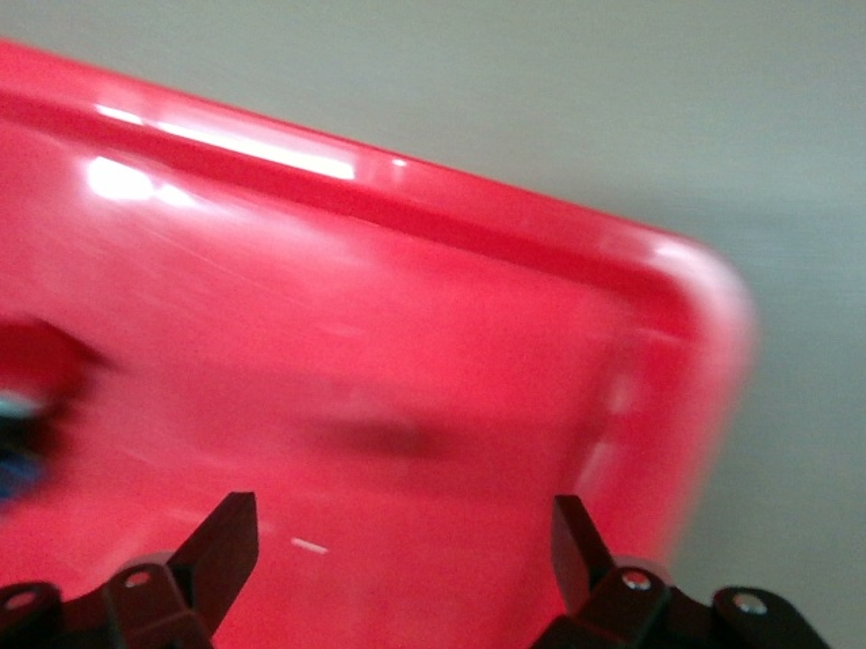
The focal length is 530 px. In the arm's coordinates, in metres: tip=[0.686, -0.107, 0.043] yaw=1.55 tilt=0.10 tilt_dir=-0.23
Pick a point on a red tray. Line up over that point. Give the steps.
Red tray: pixel (389, 344)
Spot straight below the gripper: (413, 466)
Offset right in the picture ≈ -0.008 m
Offset up in the picture ≈ 0.050 m
Picture right, in the arm's axes = (cos(yaw), sin(yaw)) = (cos(1.55), sin(1.55)) = (0.021, 1.000)
Picture up, in the arm's axes = (-sin(yaw), cos(yaw)) = (-1.000, 0.021)
Move = offset right * picture right + offset up * picture up = -0.008 * (0.021, 1.000) + 0.050 * (-1.000, 0.021) = (-0.050, -0.007) m
New position = tip + move = (0.686, -0.107) + (-0.050, -0.007) = (0.636, -0.114) m
Length of the move = sqrt((-0.050)^2 + (-0.007)^2) = 0.050 m
Lined up to begin with (within 0.02 m)? 0.050 >= 0.02, so no
